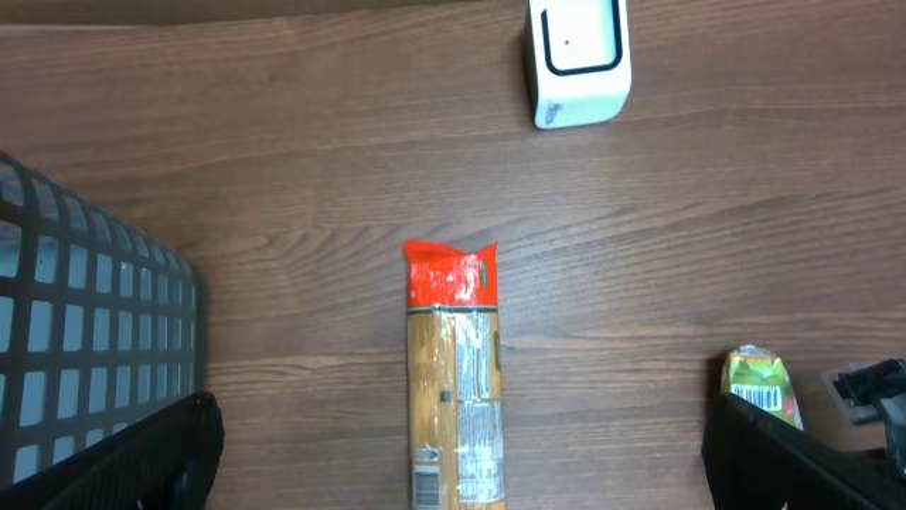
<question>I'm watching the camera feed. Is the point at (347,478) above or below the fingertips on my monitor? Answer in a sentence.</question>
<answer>The point at (347,478) appears below the fingertips in the picture.</answer>
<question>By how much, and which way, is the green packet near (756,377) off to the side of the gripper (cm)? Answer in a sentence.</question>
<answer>Lining my fingers up with the green packet near (756,377) takes a sideways move of 26.4 cm right.</answer>
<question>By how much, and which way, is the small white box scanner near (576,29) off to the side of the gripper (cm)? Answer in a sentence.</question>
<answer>Lining my fingers up with the small white box scanner near (576,29) takes a sideways move of 11.1 cm right.</answer>
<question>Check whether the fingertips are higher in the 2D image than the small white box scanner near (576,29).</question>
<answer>No.</answer>
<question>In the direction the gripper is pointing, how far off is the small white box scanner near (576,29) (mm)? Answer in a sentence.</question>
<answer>Along the tool axis, the small white box scanner near (576,29) sits beyond the tool tip by 405 mm.</answer>
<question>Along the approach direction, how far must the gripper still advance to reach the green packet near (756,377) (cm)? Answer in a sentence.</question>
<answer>Counting only the direction the gripper points, the green packet near (756,377) is ahead of the jaw tips by 24.3 cm.</answer>
